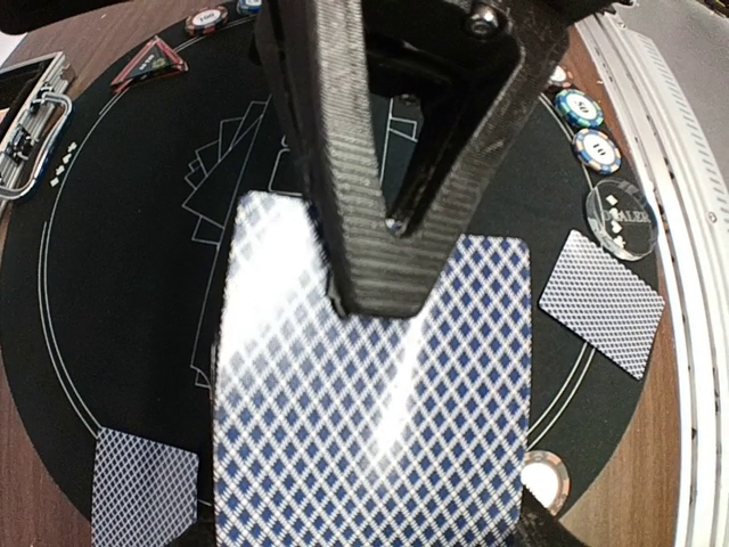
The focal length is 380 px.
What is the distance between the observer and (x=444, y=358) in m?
0.070

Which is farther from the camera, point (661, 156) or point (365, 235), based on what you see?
point (661, 156)

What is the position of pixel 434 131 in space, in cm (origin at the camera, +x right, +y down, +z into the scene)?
(1.4, -3.6, 8.4)

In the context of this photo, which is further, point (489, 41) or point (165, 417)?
point (165, 417)

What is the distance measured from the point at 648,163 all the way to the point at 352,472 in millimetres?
332

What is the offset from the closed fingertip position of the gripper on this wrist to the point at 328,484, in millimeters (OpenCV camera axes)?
(-9, -18, -33)

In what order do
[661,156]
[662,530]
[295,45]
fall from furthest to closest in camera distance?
[661,156] → [662,530] → [295,45]

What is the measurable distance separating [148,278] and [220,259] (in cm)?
4.6

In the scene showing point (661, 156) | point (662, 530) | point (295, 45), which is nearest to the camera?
point (295, 45)

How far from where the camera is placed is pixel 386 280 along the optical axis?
6.8 centimetres

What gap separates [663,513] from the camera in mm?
166

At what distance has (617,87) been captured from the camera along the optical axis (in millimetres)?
286

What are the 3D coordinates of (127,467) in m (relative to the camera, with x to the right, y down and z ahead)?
(-0.131, 0.096, 0.157)

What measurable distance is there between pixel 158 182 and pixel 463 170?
0.218 m

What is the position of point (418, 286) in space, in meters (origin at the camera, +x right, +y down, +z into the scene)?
(0.008, 0.000, 0.070)

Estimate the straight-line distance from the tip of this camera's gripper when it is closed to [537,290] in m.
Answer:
0.154

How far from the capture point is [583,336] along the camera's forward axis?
19.7cm

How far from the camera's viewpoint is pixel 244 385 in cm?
6.0

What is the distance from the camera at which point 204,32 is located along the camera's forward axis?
0.264 m

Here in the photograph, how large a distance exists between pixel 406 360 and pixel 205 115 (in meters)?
0.247

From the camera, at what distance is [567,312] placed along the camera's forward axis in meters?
0.202

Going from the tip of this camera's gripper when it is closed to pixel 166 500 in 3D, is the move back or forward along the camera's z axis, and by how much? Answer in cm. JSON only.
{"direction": "forward", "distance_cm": 6.0}

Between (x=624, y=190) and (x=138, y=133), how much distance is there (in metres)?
0.356

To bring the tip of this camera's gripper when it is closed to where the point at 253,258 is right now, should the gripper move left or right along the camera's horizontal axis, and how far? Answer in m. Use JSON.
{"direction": "left", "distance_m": 0.022}

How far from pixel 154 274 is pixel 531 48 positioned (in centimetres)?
21.0

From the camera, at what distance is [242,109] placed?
23.8cm

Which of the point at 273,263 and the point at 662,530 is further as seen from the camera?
the point at 662,530
